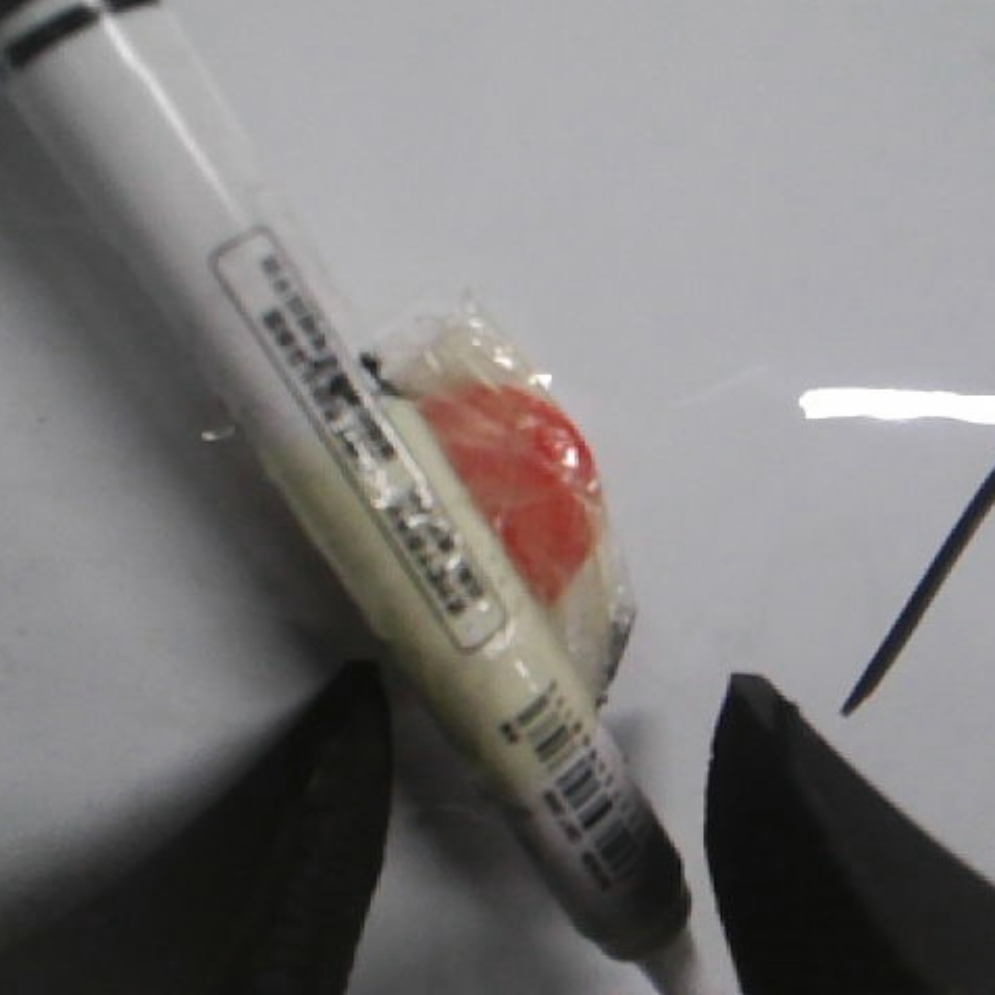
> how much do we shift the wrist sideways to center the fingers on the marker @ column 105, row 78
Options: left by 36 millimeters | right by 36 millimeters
left by 36 millimeters
